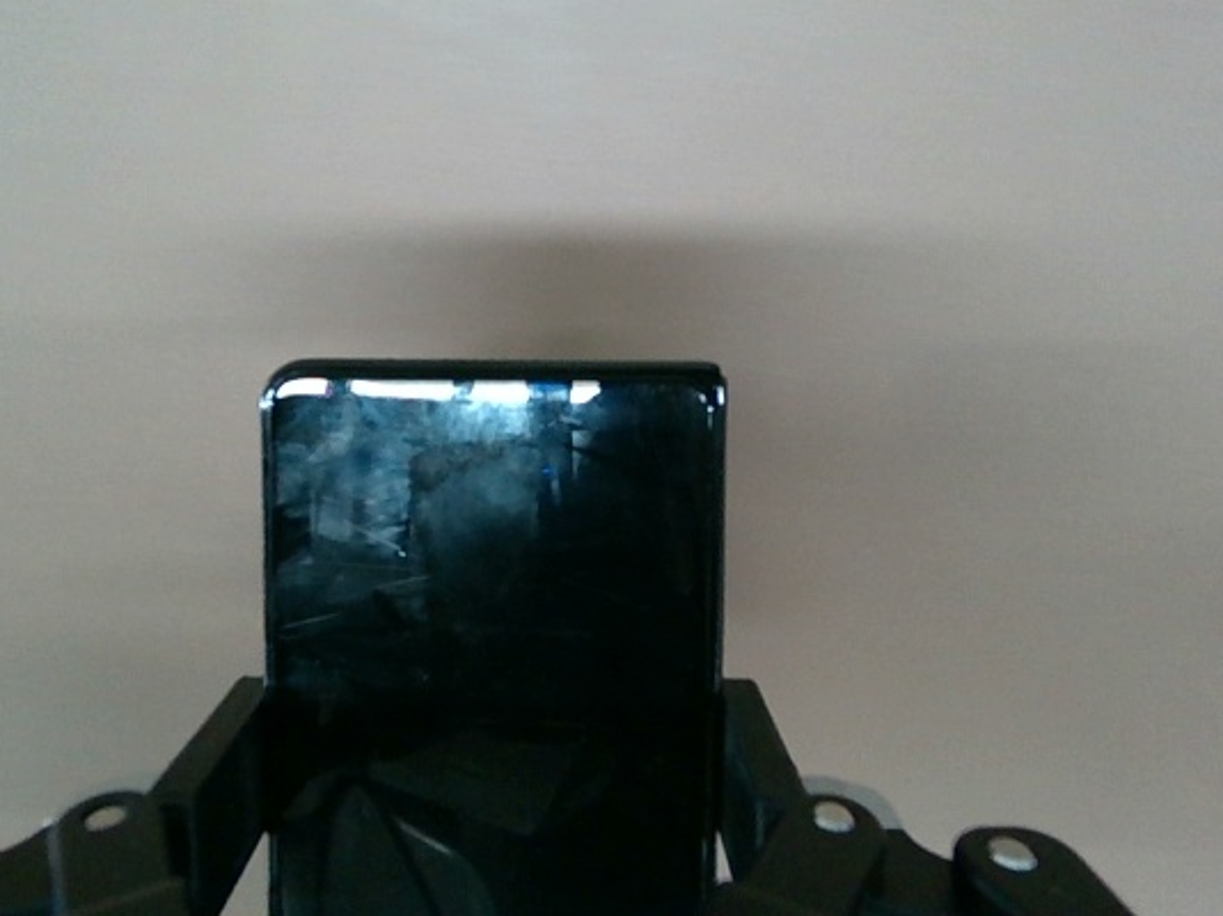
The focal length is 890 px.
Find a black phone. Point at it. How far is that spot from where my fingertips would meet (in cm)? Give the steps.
Where the fingertips would meet: at (496, 712), depth ≈ 16.4 cm
Black phone: at (495, 532), depth ≈ 13.3 cm
Ahead = object depth - fingertip depth = 13.3 - 16.4 = -3.1 cm
Right of the fingertips ≈ 0.2 cm
Down from the fingertips ≈ -3.9 cm
Distance = √(ahead² + right² + down²) = √((-3.1)² + 0.2² + (-3.9)²) = 5.0 cm
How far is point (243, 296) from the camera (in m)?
0.246
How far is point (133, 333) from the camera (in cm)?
25.0
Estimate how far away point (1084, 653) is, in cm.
26.7
